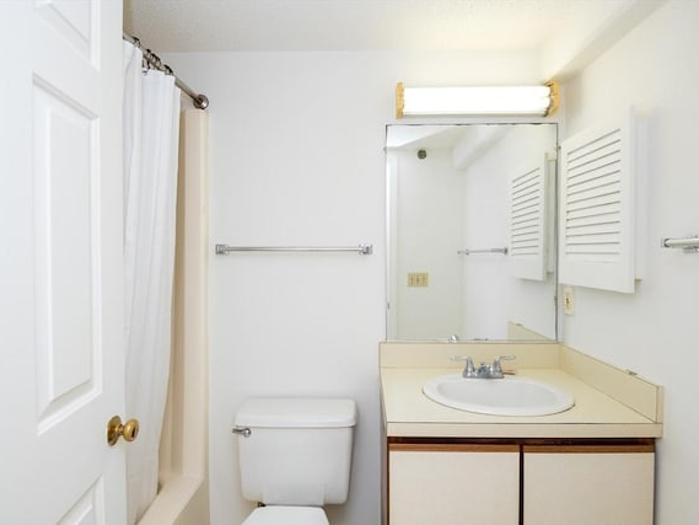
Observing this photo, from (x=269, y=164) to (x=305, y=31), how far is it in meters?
0.56

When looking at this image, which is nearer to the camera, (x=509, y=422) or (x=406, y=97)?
(x=509, y=422)

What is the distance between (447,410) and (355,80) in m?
1.42

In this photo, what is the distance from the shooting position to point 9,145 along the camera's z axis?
0.67 metres

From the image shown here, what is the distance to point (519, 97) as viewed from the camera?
5.88 feet

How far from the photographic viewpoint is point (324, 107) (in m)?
1.90

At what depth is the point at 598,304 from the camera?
1.59m

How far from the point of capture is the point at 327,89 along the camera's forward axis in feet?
6.24

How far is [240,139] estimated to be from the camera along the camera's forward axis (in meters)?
1.91

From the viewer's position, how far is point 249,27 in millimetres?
1693

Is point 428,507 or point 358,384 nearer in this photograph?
point 428,507

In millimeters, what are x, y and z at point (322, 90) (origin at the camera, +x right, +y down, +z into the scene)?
(-121, -768, 1902)

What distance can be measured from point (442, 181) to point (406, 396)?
94 cm

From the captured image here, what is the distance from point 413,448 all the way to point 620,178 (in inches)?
41.6

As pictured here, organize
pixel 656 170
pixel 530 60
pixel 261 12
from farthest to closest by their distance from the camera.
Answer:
pixel 530 60
pixel 261 12
pixel 656 170

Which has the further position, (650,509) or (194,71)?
(194,71)

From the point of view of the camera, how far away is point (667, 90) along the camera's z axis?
123 cm

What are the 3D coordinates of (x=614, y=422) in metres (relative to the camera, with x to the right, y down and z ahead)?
(0.81, 0.49, 1.30)

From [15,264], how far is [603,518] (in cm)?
164

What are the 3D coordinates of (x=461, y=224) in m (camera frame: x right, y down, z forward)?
(0.50, -0.17, 1.91)

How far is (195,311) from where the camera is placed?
1859mm

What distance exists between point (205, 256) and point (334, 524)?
4.42 feet

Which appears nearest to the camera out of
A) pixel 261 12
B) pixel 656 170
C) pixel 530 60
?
pixel 656 170
